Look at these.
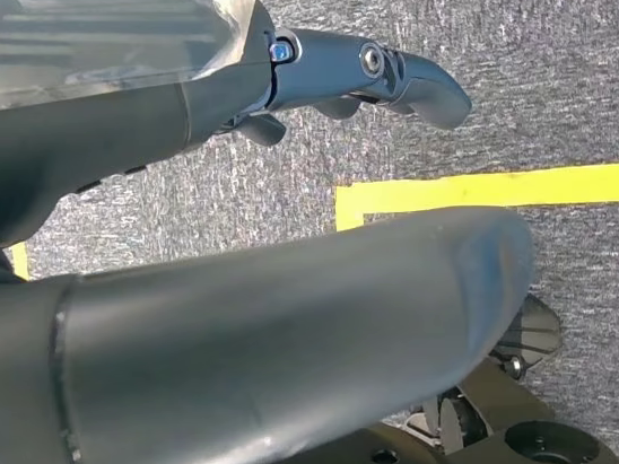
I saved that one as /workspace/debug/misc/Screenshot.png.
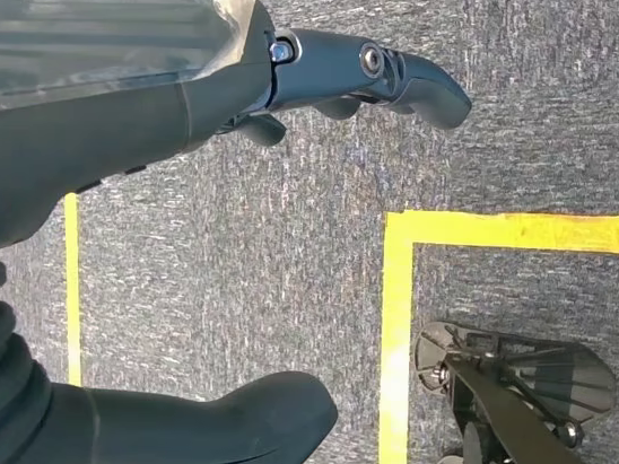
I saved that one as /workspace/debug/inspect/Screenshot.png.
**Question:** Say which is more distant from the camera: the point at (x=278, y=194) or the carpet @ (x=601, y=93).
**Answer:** the point at (x=278, y=194)

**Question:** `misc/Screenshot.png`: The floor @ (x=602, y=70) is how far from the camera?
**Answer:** 19.0 in

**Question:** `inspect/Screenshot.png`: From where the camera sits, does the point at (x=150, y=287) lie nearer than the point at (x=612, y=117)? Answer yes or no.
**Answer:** no

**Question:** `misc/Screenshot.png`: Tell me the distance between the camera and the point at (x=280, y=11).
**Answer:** 25.1 in

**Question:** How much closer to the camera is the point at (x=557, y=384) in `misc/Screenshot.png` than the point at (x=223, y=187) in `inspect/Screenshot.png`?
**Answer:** 8.5 in

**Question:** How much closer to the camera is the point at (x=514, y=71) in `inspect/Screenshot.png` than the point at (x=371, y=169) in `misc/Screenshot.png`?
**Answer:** 3.1 in

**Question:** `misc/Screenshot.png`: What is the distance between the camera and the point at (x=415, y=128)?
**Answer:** 22.6 in

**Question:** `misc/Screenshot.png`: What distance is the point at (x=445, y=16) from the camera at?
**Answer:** 21.6 in

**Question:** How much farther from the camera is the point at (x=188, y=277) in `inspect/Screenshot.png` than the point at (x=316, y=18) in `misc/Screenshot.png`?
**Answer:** 6.2 in

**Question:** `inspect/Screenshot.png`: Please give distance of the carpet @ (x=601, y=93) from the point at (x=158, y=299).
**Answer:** 26.9 in

